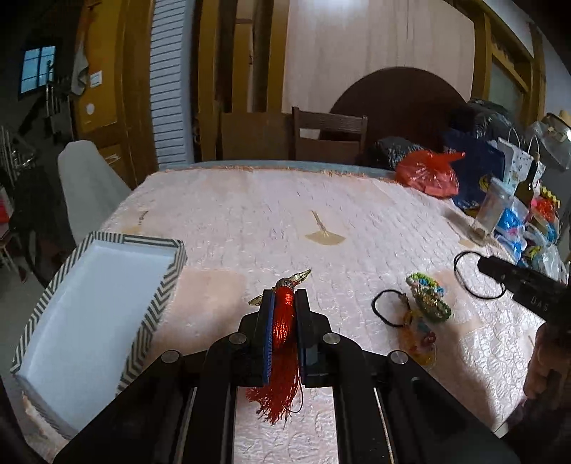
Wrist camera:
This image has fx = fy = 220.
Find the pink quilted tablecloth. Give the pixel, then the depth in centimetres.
column 321, row 221, 43.4 cm

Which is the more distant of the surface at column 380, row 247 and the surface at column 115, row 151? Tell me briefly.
The surface at column 115, row 151 lies farther out.

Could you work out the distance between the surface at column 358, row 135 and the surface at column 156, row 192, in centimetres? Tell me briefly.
They're about 98.4 cm apart.

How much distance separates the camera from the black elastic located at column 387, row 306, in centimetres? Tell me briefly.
Close to 27.8 cm.

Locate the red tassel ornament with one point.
column 281, row 342

